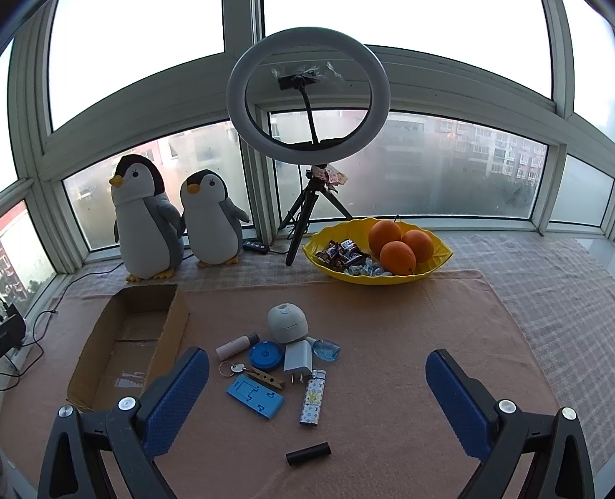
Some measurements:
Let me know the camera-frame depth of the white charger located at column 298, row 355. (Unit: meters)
around 0.327 meters

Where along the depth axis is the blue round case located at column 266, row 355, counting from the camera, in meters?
around 0.347 meters

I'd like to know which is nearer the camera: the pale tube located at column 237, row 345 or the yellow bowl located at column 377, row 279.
the pale tube

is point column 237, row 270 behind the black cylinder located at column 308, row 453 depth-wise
yes

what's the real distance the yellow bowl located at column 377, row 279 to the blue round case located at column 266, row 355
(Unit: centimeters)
around 21.9 centimeters

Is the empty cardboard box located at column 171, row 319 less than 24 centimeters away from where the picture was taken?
no

